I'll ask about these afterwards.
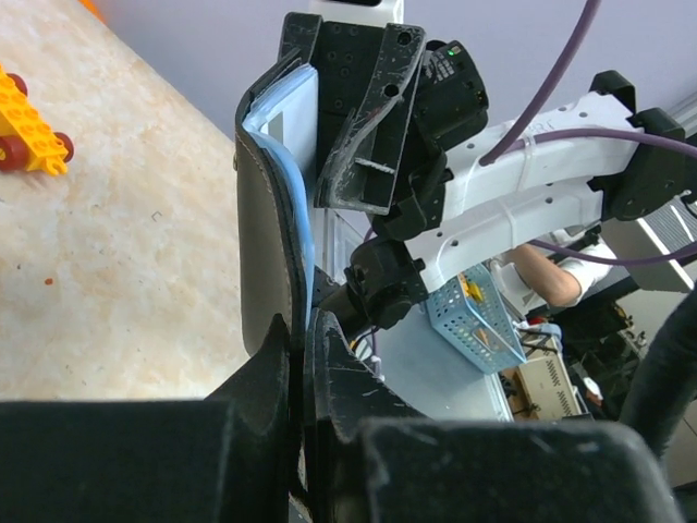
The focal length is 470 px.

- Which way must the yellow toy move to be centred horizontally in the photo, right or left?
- Right
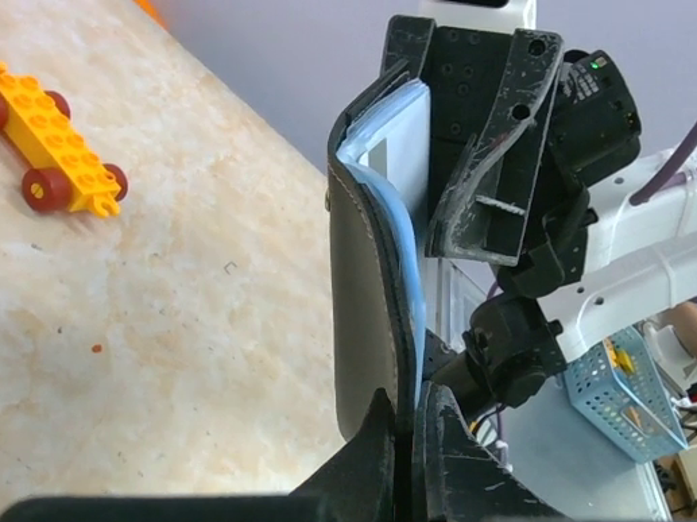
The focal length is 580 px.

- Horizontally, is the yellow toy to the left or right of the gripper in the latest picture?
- Left
